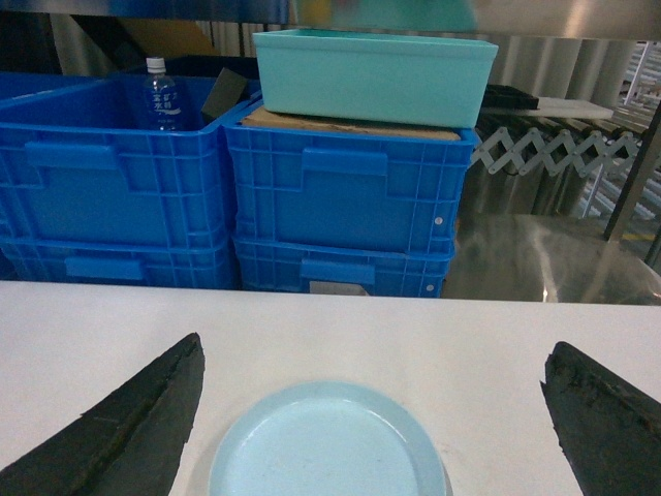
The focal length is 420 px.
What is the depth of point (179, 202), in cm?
52.1
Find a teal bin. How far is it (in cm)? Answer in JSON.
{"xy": [372, 71], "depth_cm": 53.6}
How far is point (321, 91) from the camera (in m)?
0.559
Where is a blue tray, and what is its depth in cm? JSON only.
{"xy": [328, 445], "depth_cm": 36.6}
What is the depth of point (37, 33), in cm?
108.7
